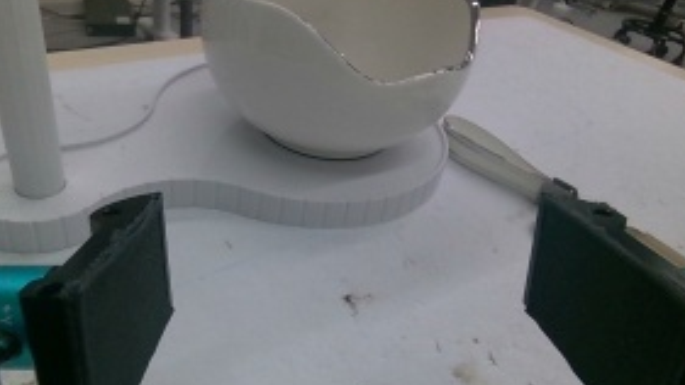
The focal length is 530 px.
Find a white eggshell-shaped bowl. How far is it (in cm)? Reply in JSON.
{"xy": [310, 35], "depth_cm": 20.7}
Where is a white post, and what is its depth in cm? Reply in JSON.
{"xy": [20, 96], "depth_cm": 19.1}
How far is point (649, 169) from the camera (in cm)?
34.7
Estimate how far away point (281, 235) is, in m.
0.24
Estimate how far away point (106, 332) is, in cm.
7.6
